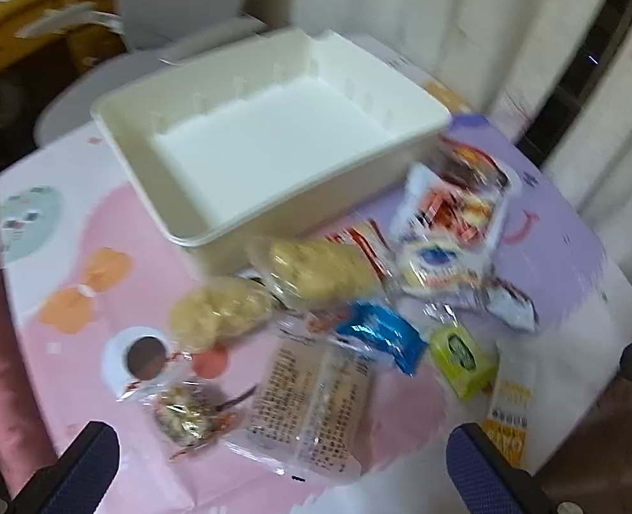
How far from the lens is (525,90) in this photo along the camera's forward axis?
44.0cm

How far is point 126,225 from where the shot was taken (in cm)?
37.8

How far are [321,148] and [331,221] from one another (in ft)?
0.353

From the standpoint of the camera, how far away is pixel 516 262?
15.62 inches

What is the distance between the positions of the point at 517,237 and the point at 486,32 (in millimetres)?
286

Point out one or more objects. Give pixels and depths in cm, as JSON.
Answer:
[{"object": "white bin", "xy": [268, 139], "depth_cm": 45.1}]

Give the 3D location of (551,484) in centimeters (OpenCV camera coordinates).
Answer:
(48.1, 41.7, 57.3)

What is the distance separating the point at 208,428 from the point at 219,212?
0.705 feet

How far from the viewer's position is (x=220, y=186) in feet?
1.335

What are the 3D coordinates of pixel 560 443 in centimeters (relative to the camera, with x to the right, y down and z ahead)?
(24.6, 16.9, 29.8)

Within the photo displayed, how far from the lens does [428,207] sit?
0.372m

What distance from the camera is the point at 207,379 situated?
303 mm

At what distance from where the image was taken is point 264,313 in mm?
304

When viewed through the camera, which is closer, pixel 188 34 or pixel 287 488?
pixel 287 488

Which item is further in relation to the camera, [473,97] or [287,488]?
[473,97]

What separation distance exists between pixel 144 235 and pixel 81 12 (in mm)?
838

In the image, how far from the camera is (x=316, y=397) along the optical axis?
0.860ft
